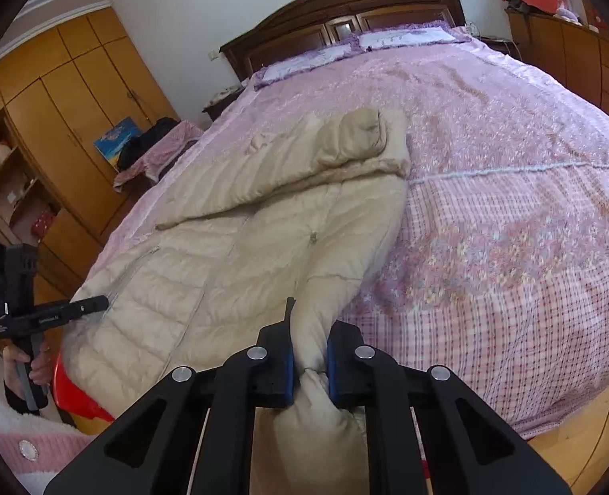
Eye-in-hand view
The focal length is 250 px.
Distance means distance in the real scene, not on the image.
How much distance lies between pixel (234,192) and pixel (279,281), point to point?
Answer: roughly 19.4 cm
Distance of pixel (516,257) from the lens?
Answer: roughly 15.9 cm
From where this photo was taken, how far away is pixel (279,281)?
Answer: roughly 22.0 cm
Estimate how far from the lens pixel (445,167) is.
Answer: roughly 26.4 cm
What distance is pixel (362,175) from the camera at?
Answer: roughly 27.6 cm
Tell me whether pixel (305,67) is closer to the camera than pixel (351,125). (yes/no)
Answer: no
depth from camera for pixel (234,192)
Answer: roughly 35.3 cm
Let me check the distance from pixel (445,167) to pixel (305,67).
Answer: roughly 144.6 cm
